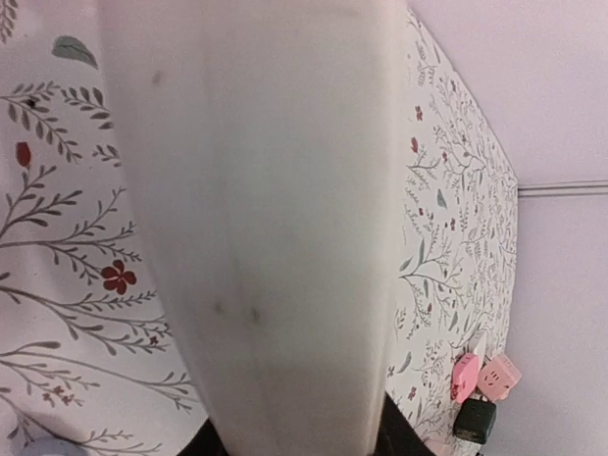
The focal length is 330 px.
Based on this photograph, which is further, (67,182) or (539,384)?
(539,384)

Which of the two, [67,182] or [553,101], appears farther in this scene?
[553,101]

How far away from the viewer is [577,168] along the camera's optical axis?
23.57 inches

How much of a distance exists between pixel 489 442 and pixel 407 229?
2.628 feet

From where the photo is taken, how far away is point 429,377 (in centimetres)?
34.1

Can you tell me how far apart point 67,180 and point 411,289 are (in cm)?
28.2

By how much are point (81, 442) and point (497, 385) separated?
21.61 inches

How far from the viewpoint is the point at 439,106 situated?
357 mm

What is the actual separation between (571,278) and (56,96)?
96.3 cm

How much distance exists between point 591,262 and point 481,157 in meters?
0.498

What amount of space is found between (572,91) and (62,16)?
60.2 cm

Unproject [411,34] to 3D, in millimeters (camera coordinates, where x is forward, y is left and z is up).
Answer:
(314, -119, 213)

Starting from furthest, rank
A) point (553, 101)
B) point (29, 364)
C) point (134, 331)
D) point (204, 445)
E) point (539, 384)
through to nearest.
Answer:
point (539, 384)
point (553, 101)
point (134, 331)
point (29, 364)
point (204, 445)

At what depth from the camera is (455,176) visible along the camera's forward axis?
38.5 centimetres

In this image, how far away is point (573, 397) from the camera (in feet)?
1.851

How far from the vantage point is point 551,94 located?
0.400 meters

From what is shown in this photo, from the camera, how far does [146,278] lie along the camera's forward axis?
0.436ft

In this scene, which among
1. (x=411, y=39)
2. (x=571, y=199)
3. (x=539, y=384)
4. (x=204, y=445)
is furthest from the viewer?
(x=571, y=199)

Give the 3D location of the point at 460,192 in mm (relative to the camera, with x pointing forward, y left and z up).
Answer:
(395, -200, 45)

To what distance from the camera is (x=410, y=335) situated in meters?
0.300

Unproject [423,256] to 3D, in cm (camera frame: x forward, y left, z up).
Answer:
(31.4, -11.7, -2.8)

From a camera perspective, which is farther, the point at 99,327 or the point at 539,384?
the point at 539,384

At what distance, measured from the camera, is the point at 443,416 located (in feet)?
1.290
